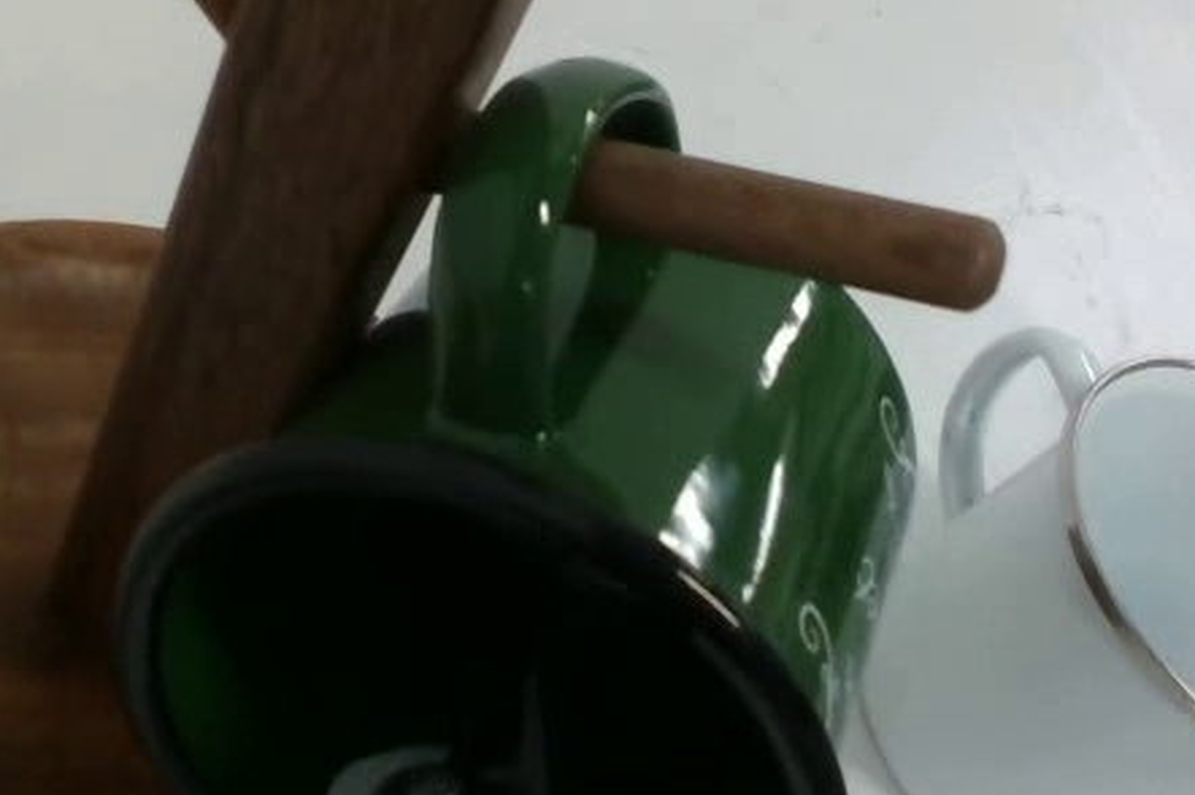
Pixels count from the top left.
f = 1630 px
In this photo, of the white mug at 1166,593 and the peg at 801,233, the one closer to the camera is the peg.
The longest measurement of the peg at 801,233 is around 4.3 cm.
